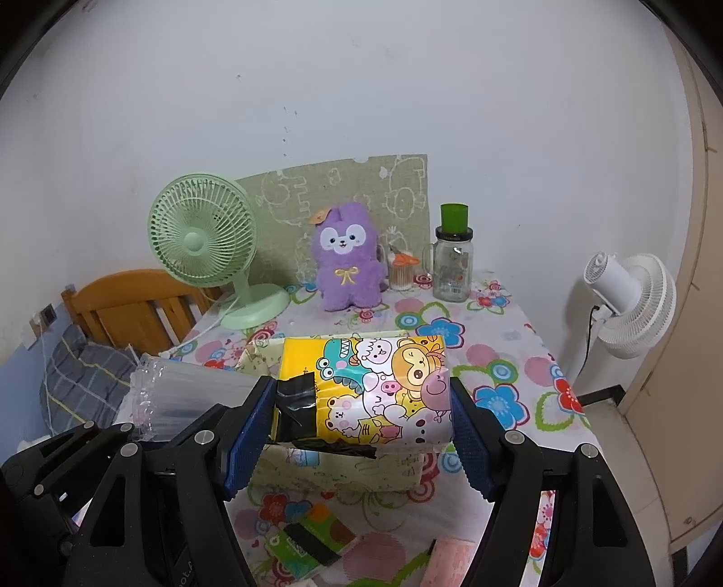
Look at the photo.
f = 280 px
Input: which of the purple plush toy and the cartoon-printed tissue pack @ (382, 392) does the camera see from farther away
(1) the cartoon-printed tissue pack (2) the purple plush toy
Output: 2
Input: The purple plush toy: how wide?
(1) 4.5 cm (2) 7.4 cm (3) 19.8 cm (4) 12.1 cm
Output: 4
